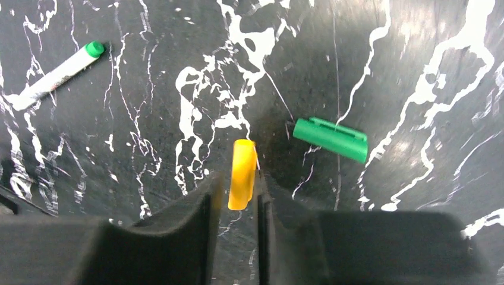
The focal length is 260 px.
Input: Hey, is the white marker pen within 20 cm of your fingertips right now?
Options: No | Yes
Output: Yes
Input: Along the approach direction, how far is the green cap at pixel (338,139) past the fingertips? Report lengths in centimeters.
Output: 0.8 cm
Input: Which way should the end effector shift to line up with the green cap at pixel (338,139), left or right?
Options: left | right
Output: right
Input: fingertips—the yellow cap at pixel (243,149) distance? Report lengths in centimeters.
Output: 2.0 cm
